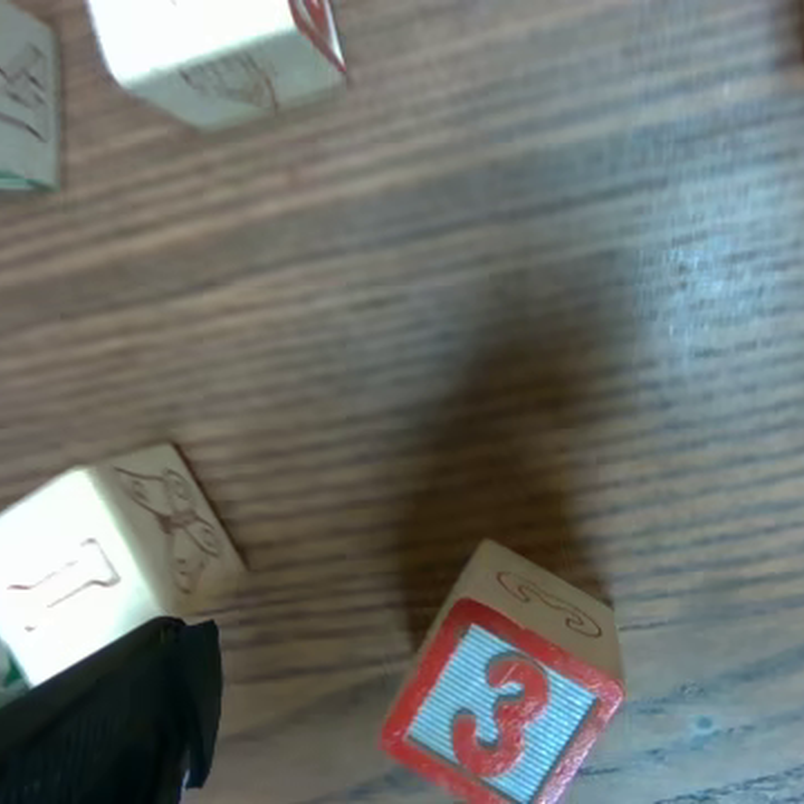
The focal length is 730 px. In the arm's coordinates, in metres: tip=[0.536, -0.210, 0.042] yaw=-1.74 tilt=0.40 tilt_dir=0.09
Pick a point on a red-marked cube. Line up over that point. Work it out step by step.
Red-marked cube: pixel (512, 695)
Going straight down, the gripper lands at: (494, 625)
Error right in the picture ≈ 0.003 m
Error up in the picture ≈ -0.011 m
Picture right, in the arm's axes = (cos(yaw), sin(yaw)) = (cos(-1.74), sin(-1.74)) = (-0.168, -0.986)
Picture up, in the arm's axes = (-sin(yaw), cos(yaw)) = (0.986, -0.168)
Move = error right · picture right + error up · picture up = 0.003 · (-0.168, -0.986) + (-0.011) · (0.986, -0.168) = (-0.011, -0.001) m
Target = tip + move = (0.536, -0.210) + (-0.011, -0.001) = (0.525, -0.211) m
Length of the move = √((-0.011)² + (-0.001)²) = 0.011 m
Lined up to begin with (within 0.02 m)? 0.011 < 0.02, so yes
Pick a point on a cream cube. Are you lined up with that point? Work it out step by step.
Cream cube: pixel (224, 59)
Going straight down, the gripper lands at: (494, 625)
Error right in the picture ≈ -0.043 m
Error up in the picture ≈ 0.086 m
Picture right, in the arm's axes = (cos(yaw), sin(yaw)) = (cos(-1.74), sin(-1.74)) = (-0.168, -0.986)
Picture up, in the arm's axes = (-sin(yaw), cos(yaw)) = (0.986, -0.168)
Move = error right · picture right + error up · picture up = -0.043 · (-0.168, -0.986) + 0.086 · (0.986, -0.168) = (0.092, 0.028) m
Target = tip + move = (0.536, -0.210) + (0.092, 0.028) = (0.628, -0.182) m
Length of the move = √(0.092² + 0.028²) = 0.096 m
Lined up (within 0.02 m)? 0.096 ≥ 0.02, so no
